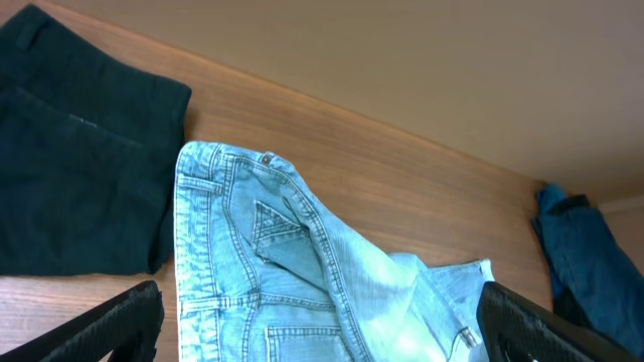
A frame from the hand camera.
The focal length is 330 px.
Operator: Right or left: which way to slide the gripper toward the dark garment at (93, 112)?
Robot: left
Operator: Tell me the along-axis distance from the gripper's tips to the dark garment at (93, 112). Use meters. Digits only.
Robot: 0.287
